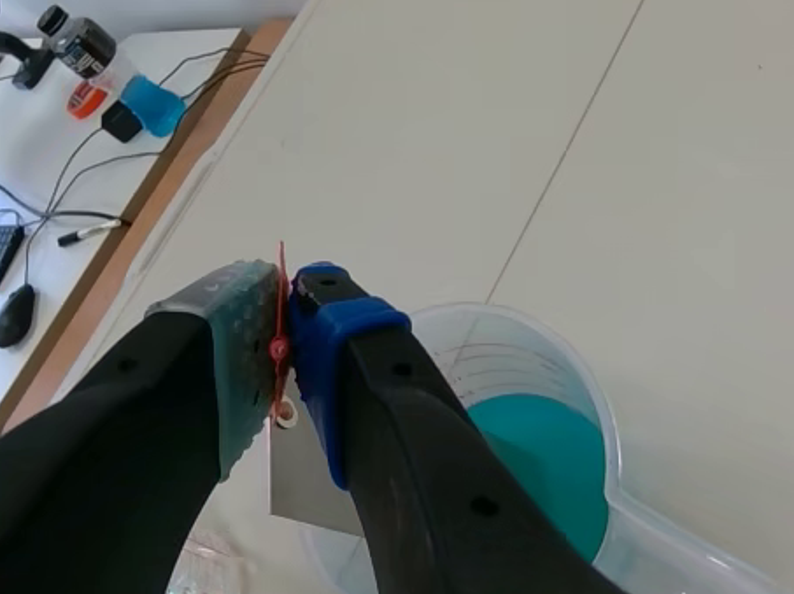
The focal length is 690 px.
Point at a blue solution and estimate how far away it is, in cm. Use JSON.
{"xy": [156, 106], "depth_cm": 99.1}
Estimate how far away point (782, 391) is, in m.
0.228
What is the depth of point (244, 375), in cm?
11.6
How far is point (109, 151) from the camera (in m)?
1.085
